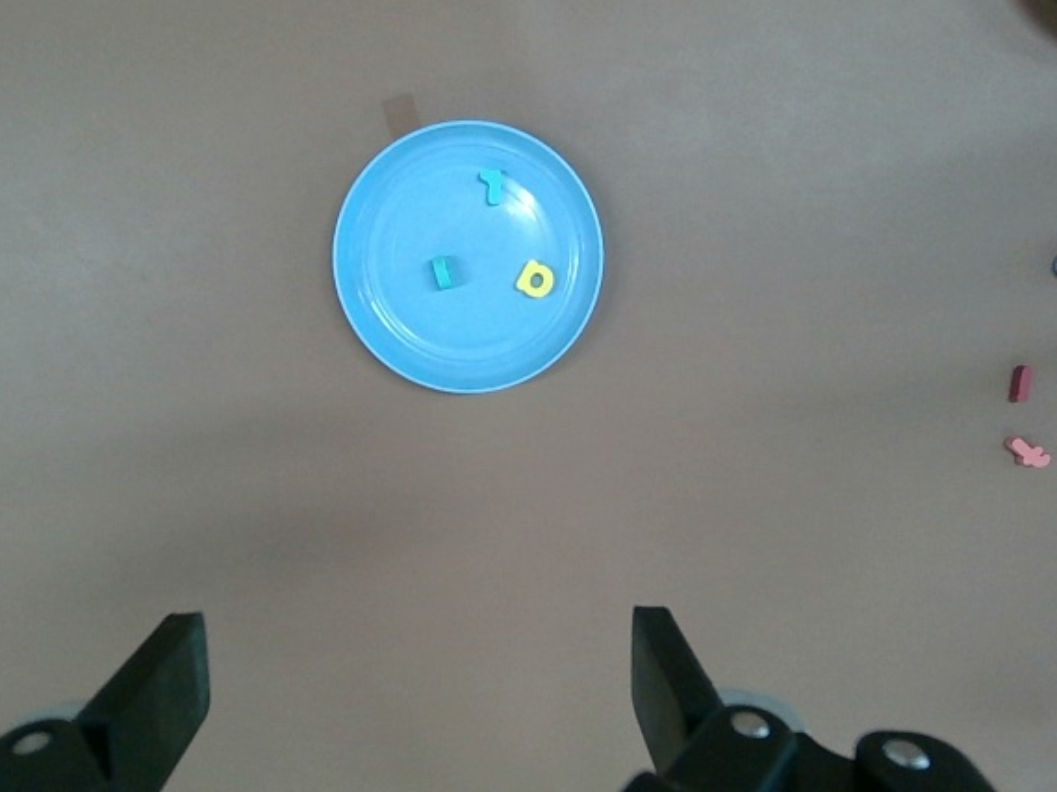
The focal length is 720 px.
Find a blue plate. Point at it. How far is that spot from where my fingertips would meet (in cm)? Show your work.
Where the fingertips would meet: pixel (424, 626), depth ≈ 16.4 cm
Blue plate: pixel (470, 240), depth ≈ 54.2 cm
Forward = object depth − fingertip depth = 54.2 − 16.4 = 37.8 cm
Right of the fingertips ≈ 1.1 cm
Down from the fingertips ≈ -14.9 cm
Straight-line distance = √(forward² + right² + down²) = √(37.8² + 1.1² + (-14.9)²) = 40.6 cm
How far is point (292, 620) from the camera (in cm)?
59.5
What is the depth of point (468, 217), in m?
0.54
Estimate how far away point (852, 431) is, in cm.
56.4
